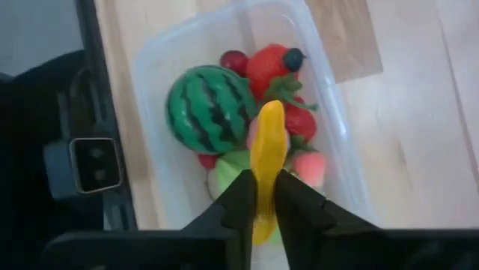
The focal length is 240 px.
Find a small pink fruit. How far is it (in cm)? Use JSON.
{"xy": [310, 161], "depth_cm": 16.3}
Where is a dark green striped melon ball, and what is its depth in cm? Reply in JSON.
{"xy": [210, 103], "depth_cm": 14.2}
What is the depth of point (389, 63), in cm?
18.0
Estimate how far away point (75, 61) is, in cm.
23.4
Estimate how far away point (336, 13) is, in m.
0.19
